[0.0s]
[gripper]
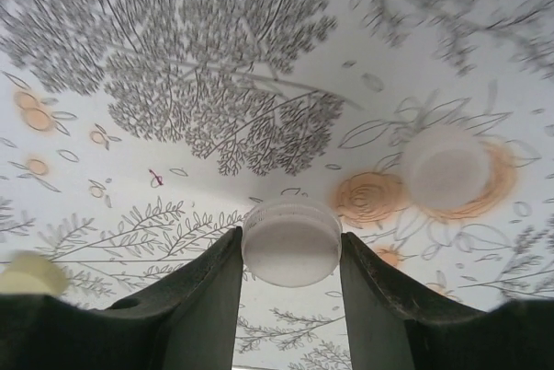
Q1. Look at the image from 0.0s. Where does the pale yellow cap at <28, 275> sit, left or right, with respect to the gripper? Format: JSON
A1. {"answer": "left"}

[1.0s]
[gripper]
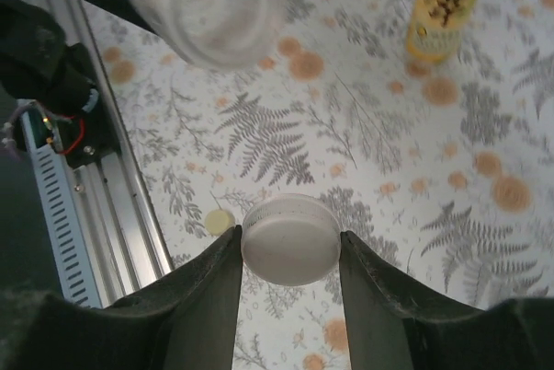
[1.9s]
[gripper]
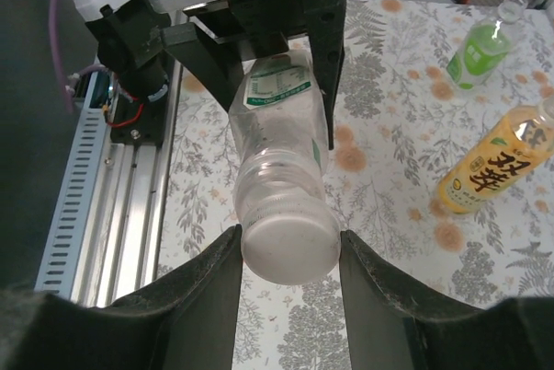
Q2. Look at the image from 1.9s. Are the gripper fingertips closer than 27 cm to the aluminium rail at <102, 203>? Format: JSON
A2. {"answer": false}

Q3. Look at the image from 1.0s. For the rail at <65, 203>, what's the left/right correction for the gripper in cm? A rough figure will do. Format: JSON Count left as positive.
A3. {"left_cm": 30}

